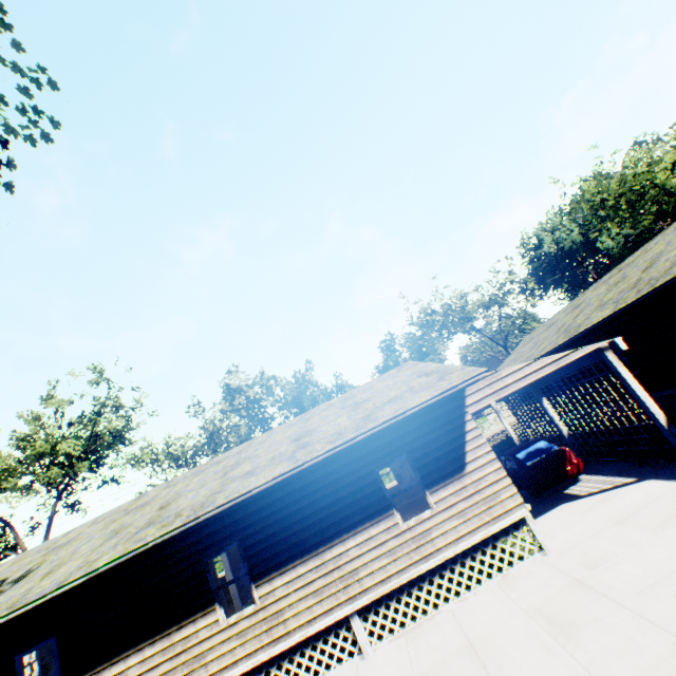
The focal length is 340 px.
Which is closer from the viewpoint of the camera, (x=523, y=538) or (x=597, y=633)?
(x=597, y=633)

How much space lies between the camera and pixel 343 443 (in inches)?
327

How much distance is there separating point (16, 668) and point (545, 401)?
18500mm

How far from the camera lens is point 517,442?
1823 cm

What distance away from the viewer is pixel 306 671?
8680 millimetres

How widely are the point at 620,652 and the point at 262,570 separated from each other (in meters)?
7.22

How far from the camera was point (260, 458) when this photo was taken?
10.6 metres

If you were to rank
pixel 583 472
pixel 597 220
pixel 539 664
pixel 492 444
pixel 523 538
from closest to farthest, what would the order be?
1. pixel 539 664
2. pixel 523 538
3. pixel 583 472
4. pixel 492 444
5. pixel 597 220

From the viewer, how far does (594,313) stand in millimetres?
14539

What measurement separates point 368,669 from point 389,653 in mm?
555

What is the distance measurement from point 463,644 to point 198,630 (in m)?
6.24

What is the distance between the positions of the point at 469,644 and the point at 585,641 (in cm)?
219

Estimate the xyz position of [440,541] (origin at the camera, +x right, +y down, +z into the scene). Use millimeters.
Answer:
(2609, 5151, 8562)

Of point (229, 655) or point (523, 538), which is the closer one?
point (229, 655)

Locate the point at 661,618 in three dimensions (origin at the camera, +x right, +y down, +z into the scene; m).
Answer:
(4.83, 4.18, 5.04)

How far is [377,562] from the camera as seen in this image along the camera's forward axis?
8.52 meters

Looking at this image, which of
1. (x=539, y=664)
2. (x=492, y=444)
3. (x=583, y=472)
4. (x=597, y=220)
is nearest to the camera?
(x=539, y=664)

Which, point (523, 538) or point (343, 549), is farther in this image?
point (523, 538)

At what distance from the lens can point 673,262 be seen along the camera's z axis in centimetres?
1081

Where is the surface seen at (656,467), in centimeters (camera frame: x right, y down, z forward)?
(935, 380, 992)

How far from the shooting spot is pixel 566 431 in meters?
13.8

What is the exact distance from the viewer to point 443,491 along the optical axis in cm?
895

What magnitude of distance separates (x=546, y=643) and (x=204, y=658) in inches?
298
